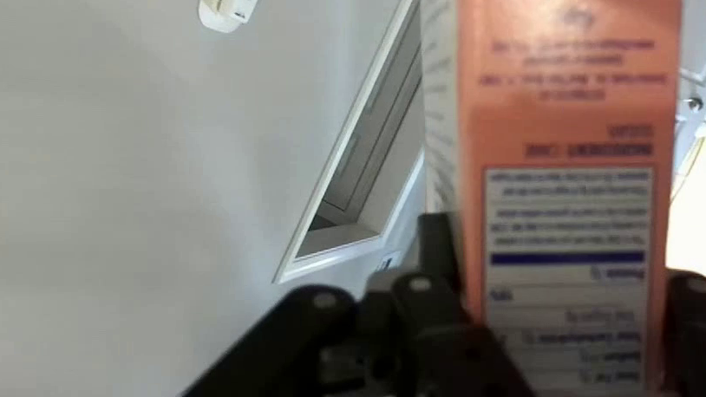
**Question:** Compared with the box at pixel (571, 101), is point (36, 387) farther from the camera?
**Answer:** Yes

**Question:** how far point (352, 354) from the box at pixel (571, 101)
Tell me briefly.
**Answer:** Measured in 3D, the distance from point (352, 354) to the box at pixel (571, 101) is 2.4 inches.

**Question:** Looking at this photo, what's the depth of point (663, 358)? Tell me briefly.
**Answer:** Looking through the camera, point (663, 358) is about 4.1 inches away.

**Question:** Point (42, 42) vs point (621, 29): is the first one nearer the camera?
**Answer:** No

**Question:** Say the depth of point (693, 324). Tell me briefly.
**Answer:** Relative to the camera, point (693, 324) sits at a depth of 4.1 inches.

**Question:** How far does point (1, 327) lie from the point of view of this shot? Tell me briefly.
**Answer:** Seen from the camera, point (1, 327) lies at a depth of 36.8 inches.

